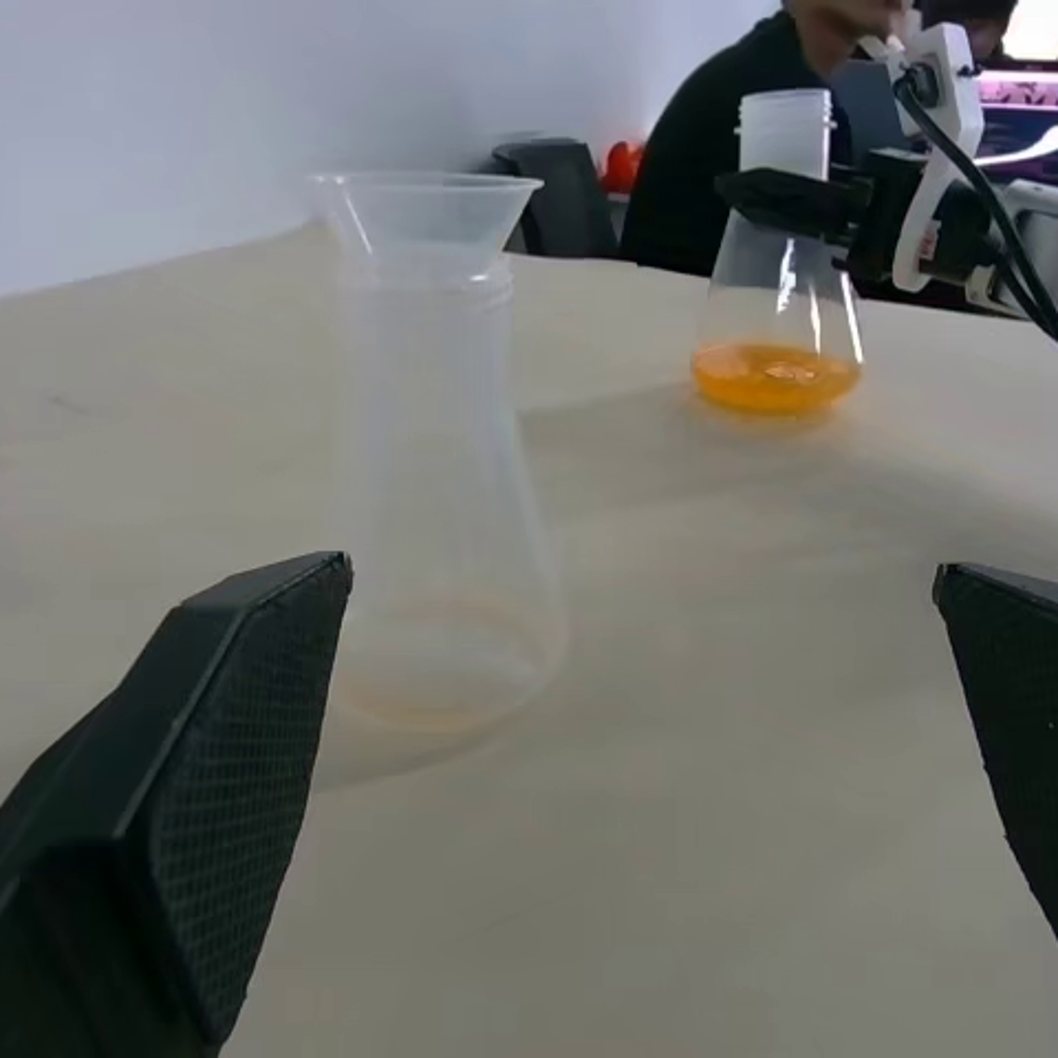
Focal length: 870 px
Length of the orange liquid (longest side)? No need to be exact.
Looks like 3 inches.
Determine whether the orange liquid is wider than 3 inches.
no
